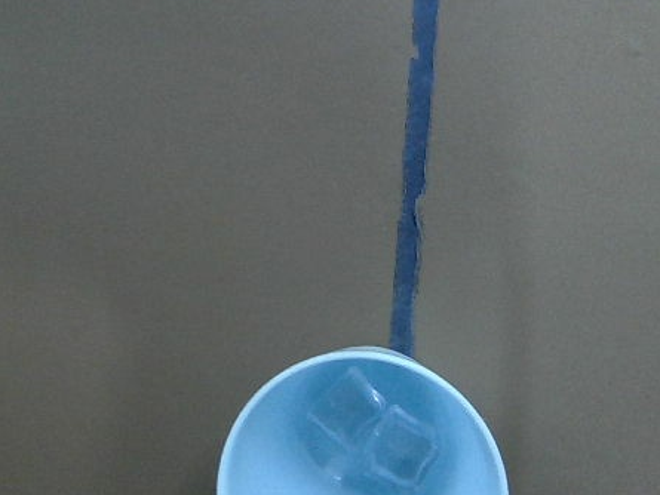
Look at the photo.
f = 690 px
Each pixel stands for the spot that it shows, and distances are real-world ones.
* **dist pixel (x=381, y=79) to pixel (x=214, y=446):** 15.9 centimeters
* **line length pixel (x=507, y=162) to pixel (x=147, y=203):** 14.3 centimeters
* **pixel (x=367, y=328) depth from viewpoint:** 26.8 centimeters
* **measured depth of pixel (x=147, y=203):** 27.5 centimeters
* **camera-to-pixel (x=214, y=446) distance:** 27.3 centimeters
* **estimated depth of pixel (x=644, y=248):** 25.9 centimeters
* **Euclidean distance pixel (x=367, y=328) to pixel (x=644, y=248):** 10.7 centimeters
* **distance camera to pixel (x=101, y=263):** 27.7 centimeters
